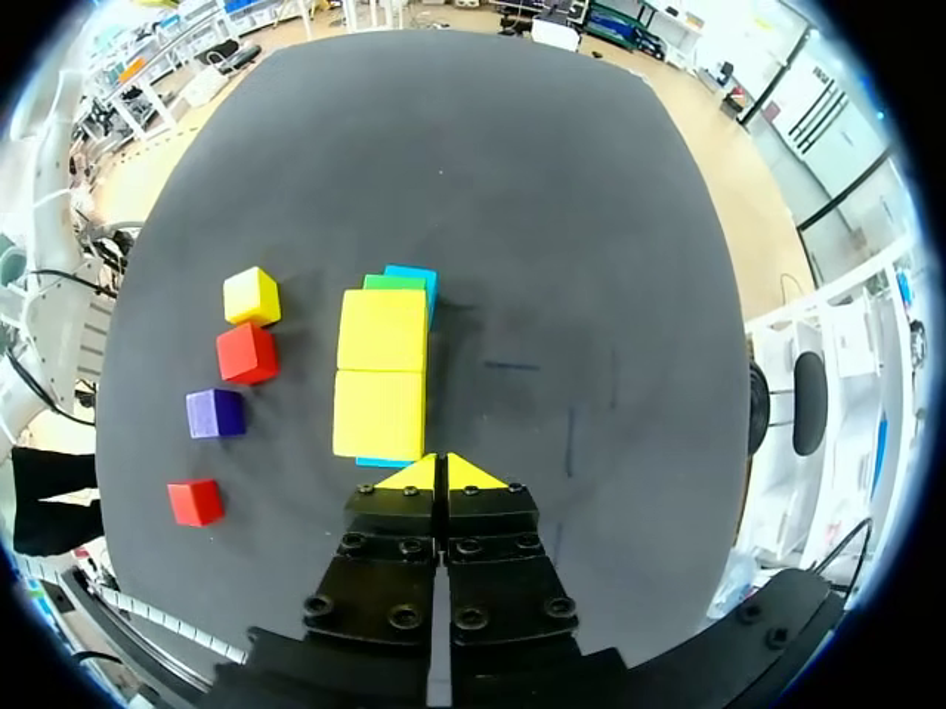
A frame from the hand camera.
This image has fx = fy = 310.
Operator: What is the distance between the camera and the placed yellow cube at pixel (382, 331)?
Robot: Roughly 10.5 cm.
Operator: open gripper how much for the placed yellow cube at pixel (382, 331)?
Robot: It's about 3.0 cm across.
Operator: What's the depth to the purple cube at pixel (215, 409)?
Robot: That's 14.9 cm.
